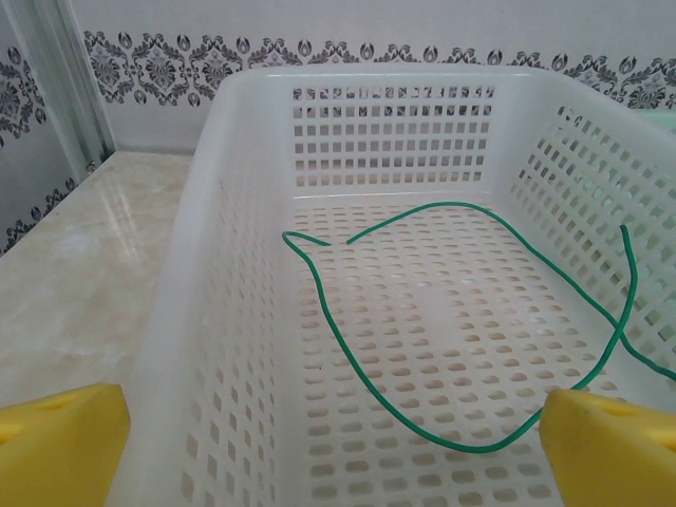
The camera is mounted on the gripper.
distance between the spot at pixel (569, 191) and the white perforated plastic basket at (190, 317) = 11 inches
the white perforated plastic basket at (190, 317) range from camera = 5 inches
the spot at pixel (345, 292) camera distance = 11 inches
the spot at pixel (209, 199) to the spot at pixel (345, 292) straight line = 5 inches
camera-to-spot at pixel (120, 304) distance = 11 inches
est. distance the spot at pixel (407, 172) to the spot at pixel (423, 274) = 4 inches
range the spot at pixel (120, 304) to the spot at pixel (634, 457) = 11 inches
